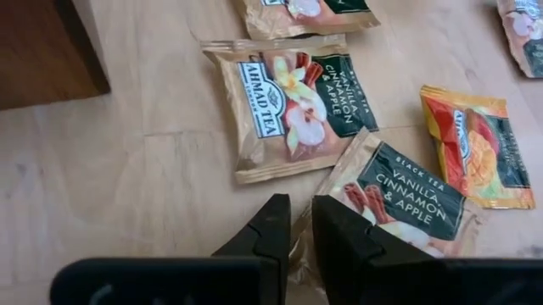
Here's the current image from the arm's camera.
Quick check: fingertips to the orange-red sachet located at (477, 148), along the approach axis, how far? That'd be 36 mm.
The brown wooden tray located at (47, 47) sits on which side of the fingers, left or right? Left, that's it.
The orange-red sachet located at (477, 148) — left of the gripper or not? nope
